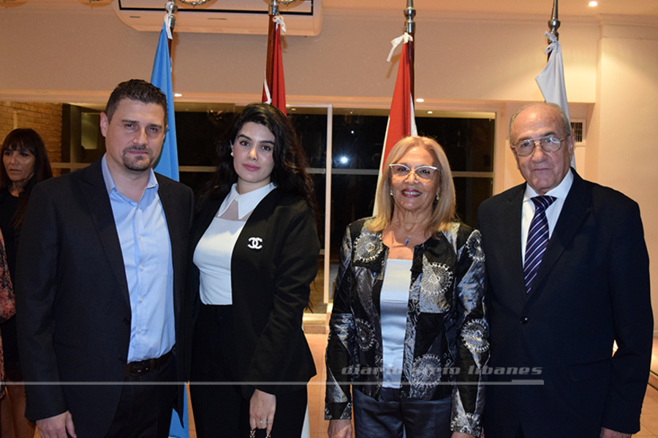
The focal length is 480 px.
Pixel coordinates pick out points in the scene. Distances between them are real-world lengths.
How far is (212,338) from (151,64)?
399 centimetres

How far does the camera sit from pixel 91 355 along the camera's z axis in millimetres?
1706

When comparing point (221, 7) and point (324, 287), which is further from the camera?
point (324, 287)

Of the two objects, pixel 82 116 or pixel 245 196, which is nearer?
pixel 245 196

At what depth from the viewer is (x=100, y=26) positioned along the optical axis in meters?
4.93

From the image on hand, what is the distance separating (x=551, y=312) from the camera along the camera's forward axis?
5.61 feet

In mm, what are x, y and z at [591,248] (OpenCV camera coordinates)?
(941, 106, 1729)

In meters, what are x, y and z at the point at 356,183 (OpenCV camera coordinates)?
(0.33, -0.42, 5.75)

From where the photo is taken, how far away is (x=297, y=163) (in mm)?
1949

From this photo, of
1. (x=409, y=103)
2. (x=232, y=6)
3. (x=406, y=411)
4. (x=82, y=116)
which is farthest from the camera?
(x=82, y=116)

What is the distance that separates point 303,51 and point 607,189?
3.76 m

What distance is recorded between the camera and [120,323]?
172 centimetres

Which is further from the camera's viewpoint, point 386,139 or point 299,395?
point 386,139

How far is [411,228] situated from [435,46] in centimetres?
371

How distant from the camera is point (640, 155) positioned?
494 cm

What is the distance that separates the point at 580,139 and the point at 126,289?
16.4ft

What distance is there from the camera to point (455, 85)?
16.4ft

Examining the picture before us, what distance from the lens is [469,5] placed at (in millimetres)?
4762

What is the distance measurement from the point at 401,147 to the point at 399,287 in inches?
21.2

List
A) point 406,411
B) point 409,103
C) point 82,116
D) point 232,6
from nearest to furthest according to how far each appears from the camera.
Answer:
point 406,411
point 409,103
point 232,6
point 82,116

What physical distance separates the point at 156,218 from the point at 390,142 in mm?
1628

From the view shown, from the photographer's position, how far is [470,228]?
71.4 inches

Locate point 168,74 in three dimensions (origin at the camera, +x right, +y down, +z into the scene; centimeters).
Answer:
(-94, -84, 281)
